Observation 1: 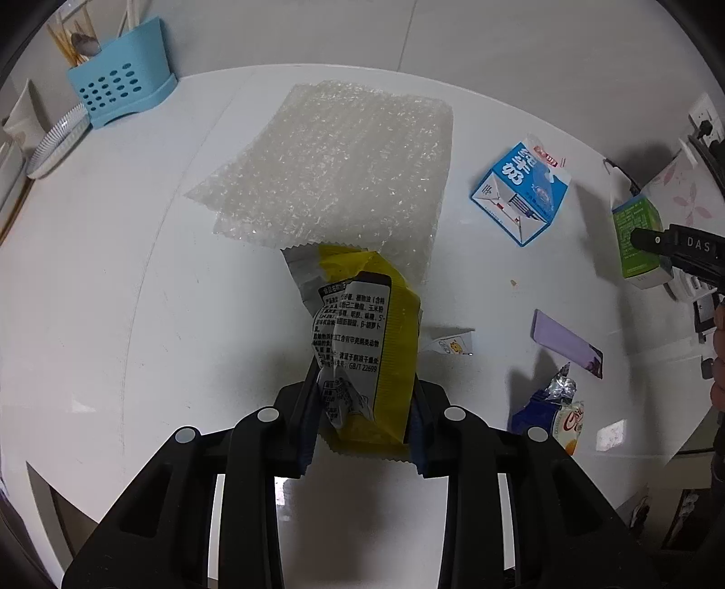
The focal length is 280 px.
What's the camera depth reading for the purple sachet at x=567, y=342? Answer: 18.8 cm.
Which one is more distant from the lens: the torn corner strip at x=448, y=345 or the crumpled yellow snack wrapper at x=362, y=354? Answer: The torn corner strip.
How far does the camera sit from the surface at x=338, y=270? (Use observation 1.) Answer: 9.9 cm.
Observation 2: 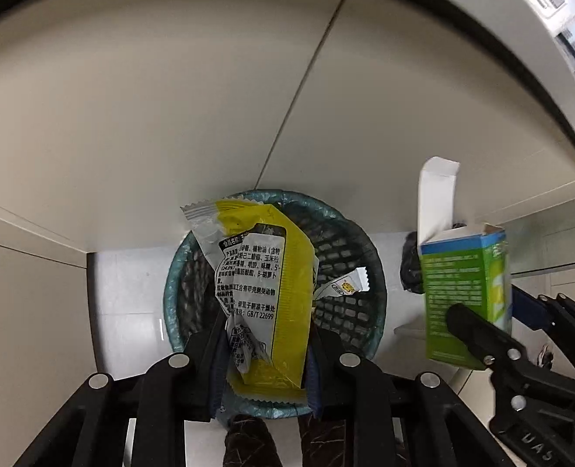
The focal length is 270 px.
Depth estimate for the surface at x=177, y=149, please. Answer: 22.4 cm.
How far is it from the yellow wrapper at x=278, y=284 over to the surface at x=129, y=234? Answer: 52.0 cm.
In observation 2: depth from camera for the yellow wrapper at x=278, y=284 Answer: 8.6 cm.
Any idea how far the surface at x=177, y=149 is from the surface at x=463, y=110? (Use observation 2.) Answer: 27.0 cm.
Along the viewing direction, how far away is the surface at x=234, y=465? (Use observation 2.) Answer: 41.9 cm.
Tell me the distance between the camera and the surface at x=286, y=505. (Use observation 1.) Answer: 13.4 cm.
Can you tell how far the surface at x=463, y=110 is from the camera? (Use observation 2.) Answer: 19.1 cm.
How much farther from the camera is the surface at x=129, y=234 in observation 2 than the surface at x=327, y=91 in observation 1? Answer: 23.9 cm.
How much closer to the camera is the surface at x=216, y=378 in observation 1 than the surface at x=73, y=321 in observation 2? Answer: 31.8 cm.
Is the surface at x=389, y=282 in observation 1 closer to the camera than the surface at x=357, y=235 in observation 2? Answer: Yes.
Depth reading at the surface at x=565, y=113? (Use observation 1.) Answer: 27.8 cm.
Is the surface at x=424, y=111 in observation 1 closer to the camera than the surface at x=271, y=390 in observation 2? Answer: No.
